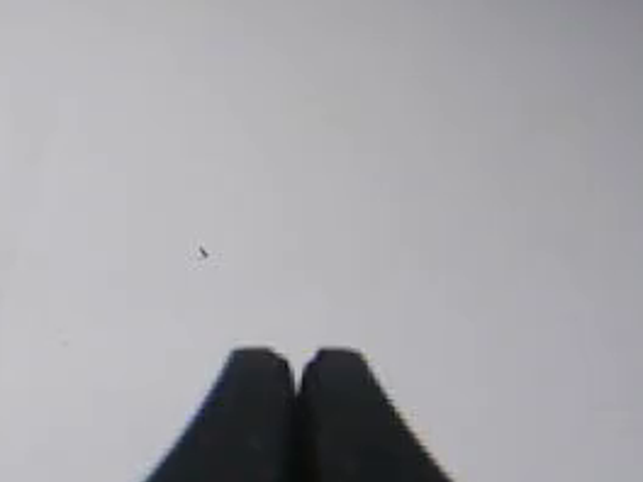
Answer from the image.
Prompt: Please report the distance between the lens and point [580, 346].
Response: Around 39.4 centimeters.

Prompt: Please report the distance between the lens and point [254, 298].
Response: Around 41.3 centimeters.

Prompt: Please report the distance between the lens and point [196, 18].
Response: Around 57.6 centimeters.

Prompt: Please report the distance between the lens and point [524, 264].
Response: Around 42.7 centimeters.

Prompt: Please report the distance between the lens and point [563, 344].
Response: Around 39.5 centimeters.

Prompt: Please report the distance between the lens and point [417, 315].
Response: Around 40.7 centimeters.

